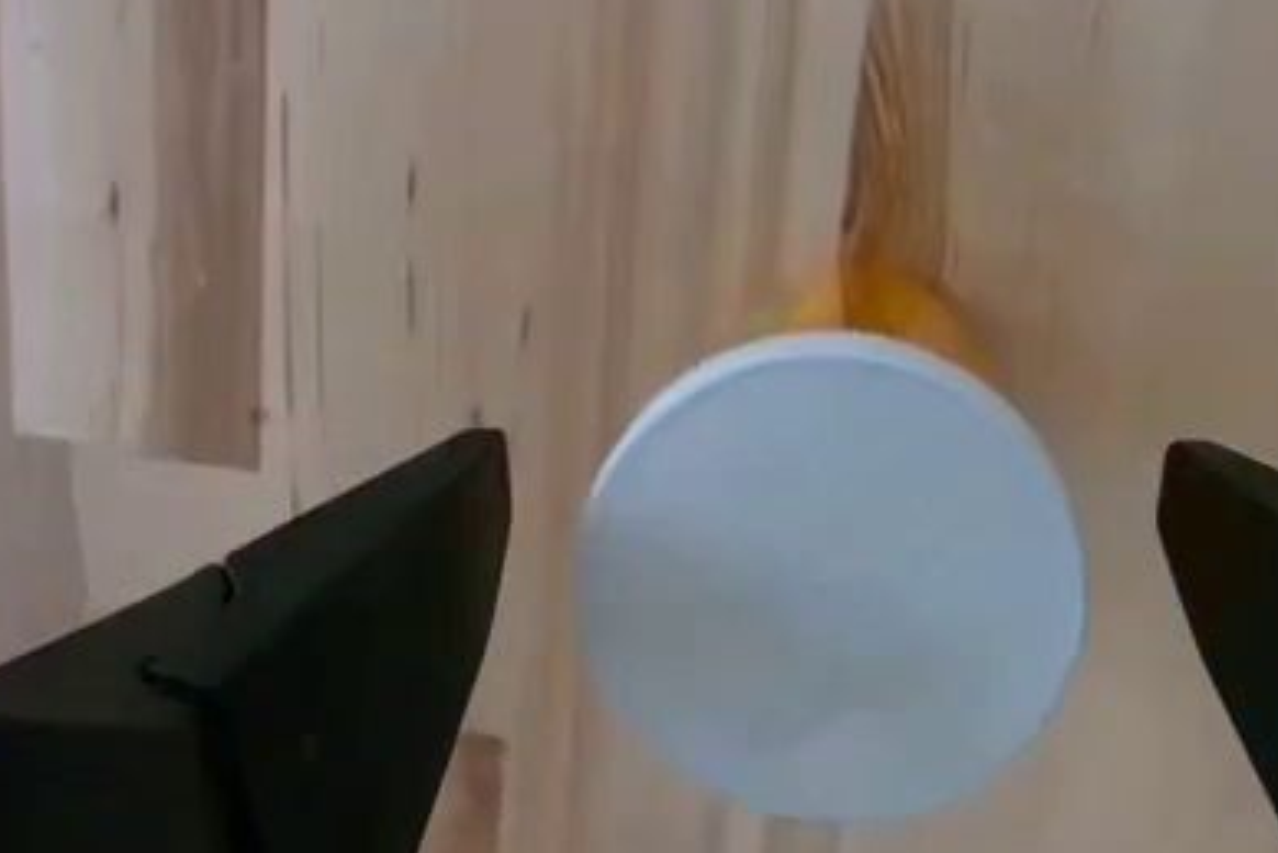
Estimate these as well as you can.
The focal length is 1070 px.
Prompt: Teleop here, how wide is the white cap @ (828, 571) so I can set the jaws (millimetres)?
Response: Approximately 45 millimetres

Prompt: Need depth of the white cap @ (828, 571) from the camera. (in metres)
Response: Approximately 0.093 metres

